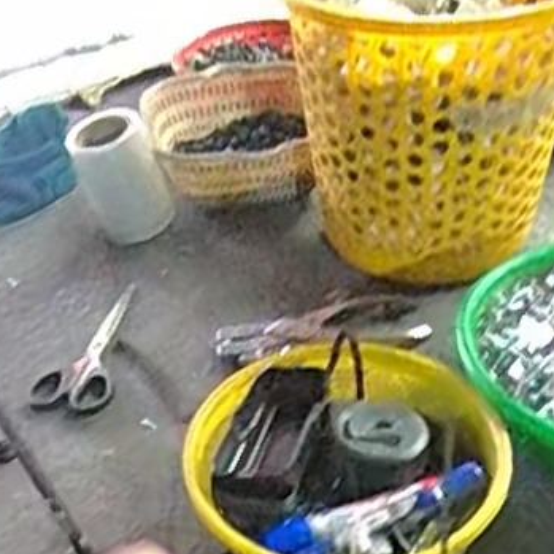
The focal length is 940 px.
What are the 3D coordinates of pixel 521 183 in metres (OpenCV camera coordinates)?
(0.197, -0.075, 0.776)

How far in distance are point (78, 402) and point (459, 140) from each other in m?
0.351

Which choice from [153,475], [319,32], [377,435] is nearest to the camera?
[377,435]

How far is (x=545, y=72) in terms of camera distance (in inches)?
28.08

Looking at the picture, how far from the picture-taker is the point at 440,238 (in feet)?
2.596

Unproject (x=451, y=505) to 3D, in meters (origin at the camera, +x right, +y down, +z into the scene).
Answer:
(0.103, 0.135, 0.556)

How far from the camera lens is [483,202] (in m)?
0.768

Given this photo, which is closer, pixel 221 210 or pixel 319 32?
pixel 319 32

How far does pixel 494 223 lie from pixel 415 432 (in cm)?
25.8

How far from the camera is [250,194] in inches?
37.61

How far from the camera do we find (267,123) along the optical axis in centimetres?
103.3

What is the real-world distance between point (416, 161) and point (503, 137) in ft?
0.220

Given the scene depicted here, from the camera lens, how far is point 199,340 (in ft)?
2.534

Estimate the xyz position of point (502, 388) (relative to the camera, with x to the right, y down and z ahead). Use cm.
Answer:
(14.4, 7.1, 60.7)

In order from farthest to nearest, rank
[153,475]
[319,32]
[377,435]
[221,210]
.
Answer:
[221,210], [319,32], [153,475], [377,435]

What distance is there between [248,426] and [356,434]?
0.233 feet

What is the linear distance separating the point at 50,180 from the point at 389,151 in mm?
413

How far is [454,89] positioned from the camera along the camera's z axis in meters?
0.691

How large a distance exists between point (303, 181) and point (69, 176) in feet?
0.848

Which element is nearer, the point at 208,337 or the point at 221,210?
the point at 208,337

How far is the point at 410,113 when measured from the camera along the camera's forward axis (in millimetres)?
711

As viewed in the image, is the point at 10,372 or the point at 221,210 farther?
the point at 221,210

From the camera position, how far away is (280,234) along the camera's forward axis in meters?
0.927
